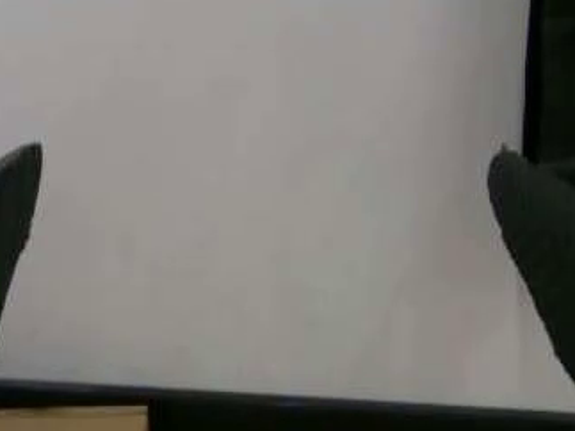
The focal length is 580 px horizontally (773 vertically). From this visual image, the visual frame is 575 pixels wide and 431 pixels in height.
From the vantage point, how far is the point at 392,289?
59.8cm

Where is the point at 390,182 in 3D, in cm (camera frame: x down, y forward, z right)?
(-2.4, 56.2, 9.7)

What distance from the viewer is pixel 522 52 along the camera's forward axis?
51.9cm

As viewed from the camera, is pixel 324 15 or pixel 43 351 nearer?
pixel 324 15

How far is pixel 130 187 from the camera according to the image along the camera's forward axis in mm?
577

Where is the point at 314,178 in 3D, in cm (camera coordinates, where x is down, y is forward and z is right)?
(-2.7, 56.5, 2.5)

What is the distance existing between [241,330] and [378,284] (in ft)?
0.485

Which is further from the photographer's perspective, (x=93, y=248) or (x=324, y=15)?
(x=93, y=248)

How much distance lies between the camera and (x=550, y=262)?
10.7cm

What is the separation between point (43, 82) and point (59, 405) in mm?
292

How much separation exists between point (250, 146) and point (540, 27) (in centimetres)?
26.1

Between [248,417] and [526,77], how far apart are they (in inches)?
15.02

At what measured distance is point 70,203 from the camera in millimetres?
586

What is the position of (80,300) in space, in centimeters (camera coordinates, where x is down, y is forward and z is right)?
(7.1, 62.3, -22.8)

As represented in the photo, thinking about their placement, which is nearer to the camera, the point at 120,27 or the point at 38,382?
the point at 120,27

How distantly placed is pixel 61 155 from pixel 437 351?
1.356ft

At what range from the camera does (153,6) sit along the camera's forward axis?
51.8 centimetres

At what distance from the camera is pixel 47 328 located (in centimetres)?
63.7

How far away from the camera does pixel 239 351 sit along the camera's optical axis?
63.2cm

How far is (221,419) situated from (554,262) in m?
0.584

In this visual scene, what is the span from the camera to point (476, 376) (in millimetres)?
624
